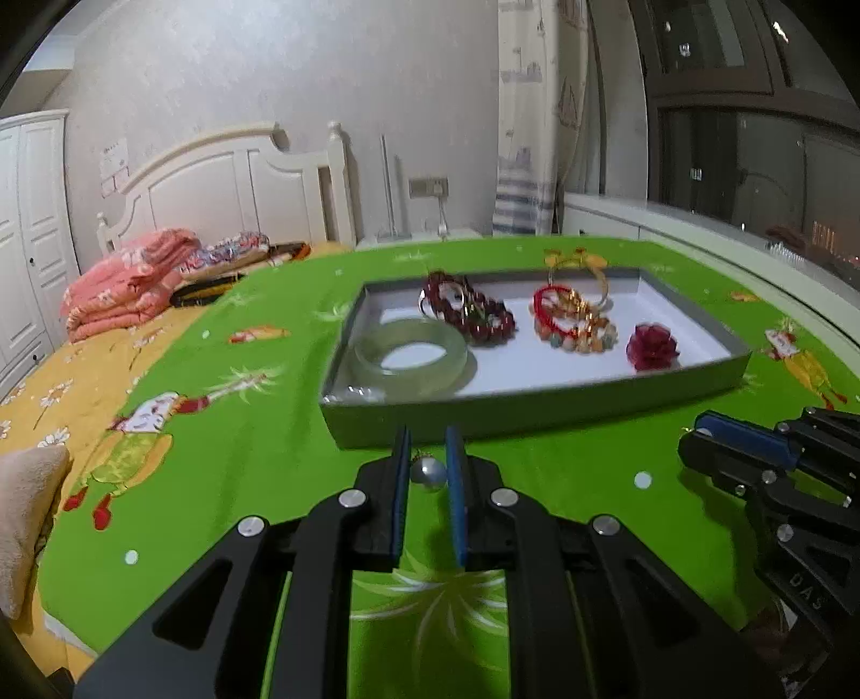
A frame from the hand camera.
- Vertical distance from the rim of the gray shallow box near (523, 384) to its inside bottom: 29 millimetres
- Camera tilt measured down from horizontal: 31°
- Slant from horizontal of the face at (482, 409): 89°
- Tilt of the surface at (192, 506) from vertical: 90°
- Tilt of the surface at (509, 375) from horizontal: 0°
